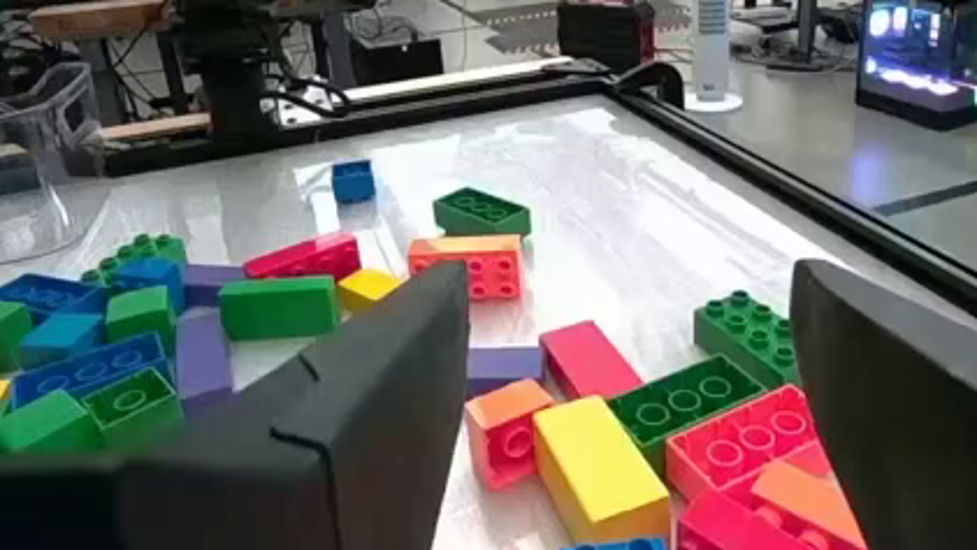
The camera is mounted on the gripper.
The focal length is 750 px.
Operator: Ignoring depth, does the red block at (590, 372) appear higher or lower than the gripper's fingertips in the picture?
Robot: lower
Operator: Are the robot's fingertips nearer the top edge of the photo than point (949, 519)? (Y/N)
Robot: Y
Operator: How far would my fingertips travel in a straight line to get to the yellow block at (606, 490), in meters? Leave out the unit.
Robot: 0.177
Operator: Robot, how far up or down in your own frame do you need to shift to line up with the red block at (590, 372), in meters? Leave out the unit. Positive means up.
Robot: -0.148
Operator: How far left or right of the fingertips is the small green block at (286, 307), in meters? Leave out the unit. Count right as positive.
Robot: -0.159
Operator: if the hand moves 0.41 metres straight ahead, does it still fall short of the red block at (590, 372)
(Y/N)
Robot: N
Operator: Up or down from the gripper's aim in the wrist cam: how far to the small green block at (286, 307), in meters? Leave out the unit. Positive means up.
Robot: -0.157
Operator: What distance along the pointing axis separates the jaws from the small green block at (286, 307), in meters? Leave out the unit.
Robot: 0.256
